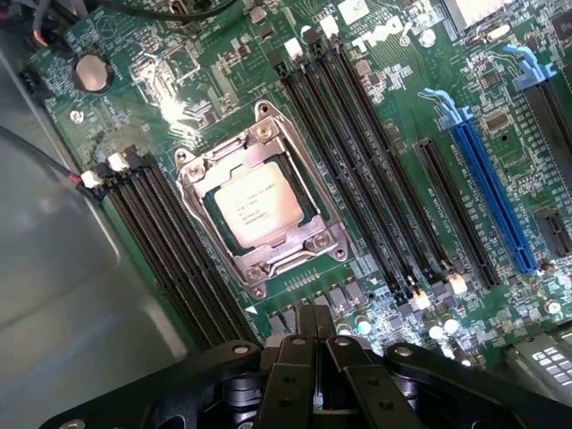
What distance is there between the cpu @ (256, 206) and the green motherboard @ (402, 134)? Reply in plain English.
Roughly 3.5 in in a straight line.
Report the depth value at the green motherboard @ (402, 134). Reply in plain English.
Somewhere near 7.6 in.
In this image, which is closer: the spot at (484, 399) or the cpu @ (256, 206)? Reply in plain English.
The spot at (484, 399).
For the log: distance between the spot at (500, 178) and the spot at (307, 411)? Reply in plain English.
My estimate is 6.8 in.
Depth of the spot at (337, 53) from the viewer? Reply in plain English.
It's 7.2 in away.
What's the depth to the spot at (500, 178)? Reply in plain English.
I'd say 7.5 in.
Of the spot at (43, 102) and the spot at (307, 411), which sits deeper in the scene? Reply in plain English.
The spot at (43, 102) is the farther one.
